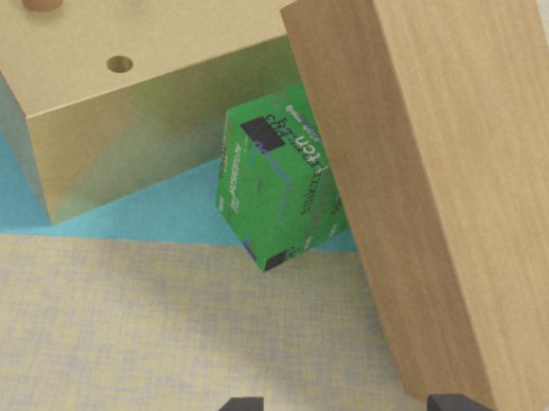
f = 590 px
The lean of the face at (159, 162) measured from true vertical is 0 deg.
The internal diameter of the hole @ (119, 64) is 10mm.
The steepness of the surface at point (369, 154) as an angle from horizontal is 90 deg.
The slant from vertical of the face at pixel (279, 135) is 90 deg.
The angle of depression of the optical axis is 53 deg.
